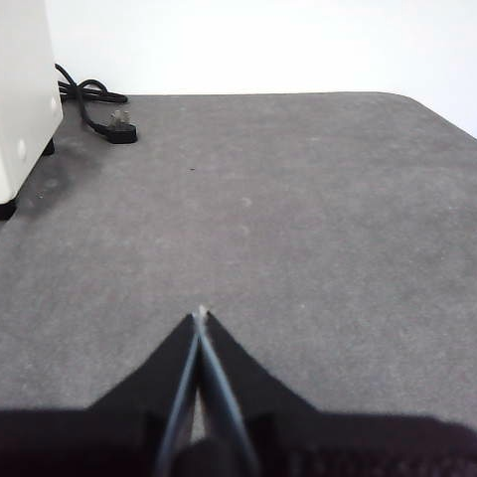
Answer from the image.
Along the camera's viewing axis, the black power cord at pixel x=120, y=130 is 55.4 centimetres out.
